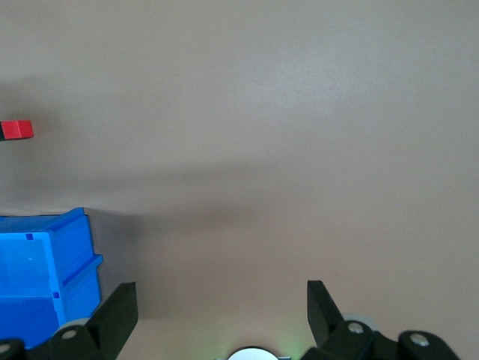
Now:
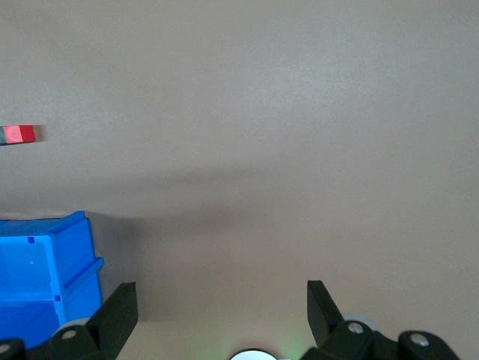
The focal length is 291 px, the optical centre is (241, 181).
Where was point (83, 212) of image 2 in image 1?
[82, 209]
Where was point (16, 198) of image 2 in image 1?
[15, 194]
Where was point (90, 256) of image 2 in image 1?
[90, 253]
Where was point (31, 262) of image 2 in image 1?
[30, 258]
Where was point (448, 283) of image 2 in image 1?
[449, 282]
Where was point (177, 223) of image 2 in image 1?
[176, 220]
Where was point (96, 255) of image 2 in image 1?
[96, 252]
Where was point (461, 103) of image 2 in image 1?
[465, 101]
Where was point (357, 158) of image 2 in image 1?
[359, 156]
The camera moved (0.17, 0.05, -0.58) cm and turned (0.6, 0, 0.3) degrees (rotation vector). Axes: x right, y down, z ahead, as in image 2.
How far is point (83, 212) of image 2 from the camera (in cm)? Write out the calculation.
Same point in image 1: (82, 209)
Lens distortion: small
Corrected for the turn = (82, 209) rotated by (-0.6, 0, -0.3) degrees = (82, 213)
Disparity in x = 82 − 83 = -1 px, too small to triangulate
Estimated depth ≈ 65.3 cm
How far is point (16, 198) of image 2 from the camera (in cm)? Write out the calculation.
Same point in image 1: (15, 194)
Lens distortion: small
Corrected for the turn = (15, 194) rotated by (-0.6, 0, -0.3) degrees = (15, 198)
Disparity in x = 15 − 16 = -1 px, too small to triangulate
Estimated depth ≈ 65.8 cm
